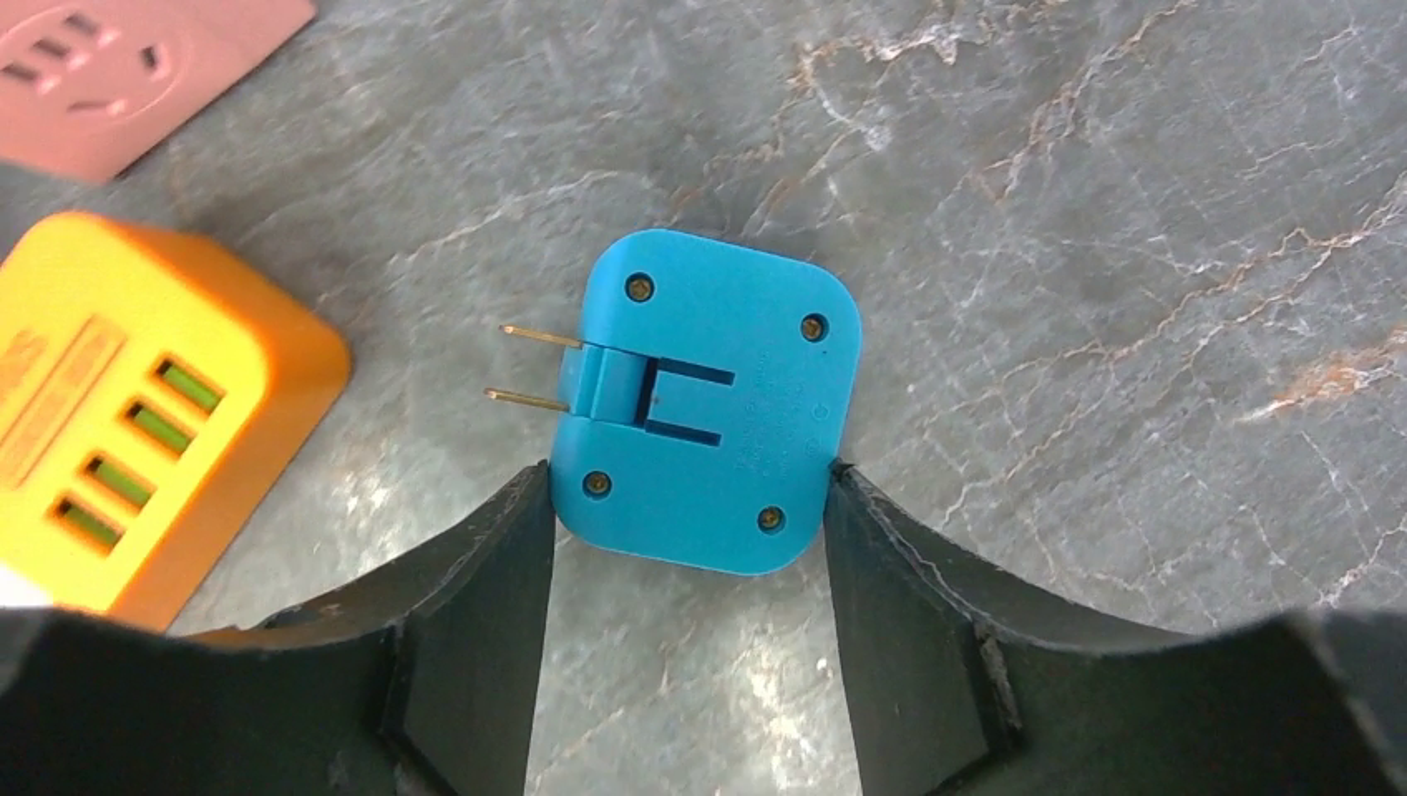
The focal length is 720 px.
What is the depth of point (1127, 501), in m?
0.171
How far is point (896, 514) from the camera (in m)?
0.113
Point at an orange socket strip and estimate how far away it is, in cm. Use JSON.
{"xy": [173, 372], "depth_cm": 12.8}
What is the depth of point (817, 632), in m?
0.169
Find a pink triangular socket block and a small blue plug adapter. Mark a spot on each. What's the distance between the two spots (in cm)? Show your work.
Pink triangular socket block: pixel (115, 65), depth ≈ 12.4 cm
Small blue plug adapter: pixel (710, 364), depth ≈ 14.1 cm
Offset in the image plane ≈ 11.6 cm
Depth offset = 14.1 - 12.4 = 1.7 cm
Straight-line distance = √(offset in the image plane² + depth offset²) = √(11.6² + 1.7²) = 11.7 cm
